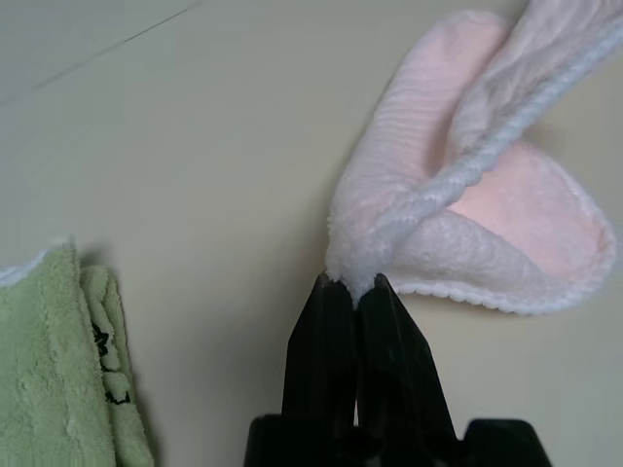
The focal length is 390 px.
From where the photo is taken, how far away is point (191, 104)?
0.954ft

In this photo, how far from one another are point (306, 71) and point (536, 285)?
0.739ft

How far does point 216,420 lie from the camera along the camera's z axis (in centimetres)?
19.5

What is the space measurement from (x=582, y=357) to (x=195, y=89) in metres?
0.31

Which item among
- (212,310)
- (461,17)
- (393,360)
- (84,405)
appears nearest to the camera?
(393,360)

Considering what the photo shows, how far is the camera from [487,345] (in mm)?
208

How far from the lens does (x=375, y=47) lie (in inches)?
12.42

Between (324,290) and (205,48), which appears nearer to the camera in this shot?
(324,290)

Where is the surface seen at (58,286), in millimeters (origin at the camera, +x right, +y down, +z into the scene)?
(-120, 22, 180)

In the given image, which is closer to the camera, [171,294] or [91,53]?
[171,294]

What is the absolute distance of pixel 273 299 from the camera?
0.22 m

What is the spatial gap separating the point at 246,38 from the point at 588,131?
273mm

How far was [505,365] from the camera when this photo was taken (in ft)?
0.67

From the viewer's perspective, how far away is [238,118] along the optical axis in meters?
0.28

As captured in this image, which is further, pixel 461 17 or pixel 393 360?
pixel 461 17

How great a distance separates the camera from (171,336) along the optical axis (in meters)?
0.21

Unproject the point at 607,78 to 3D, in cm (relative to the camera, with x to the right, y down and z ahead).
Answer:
(22.7, -12.4, 29.4)

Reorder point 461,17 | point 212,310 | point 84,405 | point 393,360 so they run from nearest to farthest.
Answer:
point 393,360
point 84,405
point 212,310
point 461,17

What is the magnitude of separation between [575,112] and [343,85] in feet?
0.56

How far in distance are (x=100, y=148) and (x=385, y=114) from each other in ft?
0.66

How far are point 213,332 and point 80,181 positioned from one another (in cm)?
14.6

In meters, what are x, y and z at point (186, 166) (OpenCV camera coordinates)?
(-0.087, -0.049, 0.264)

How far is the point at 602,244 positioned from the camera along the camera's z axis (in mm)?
201
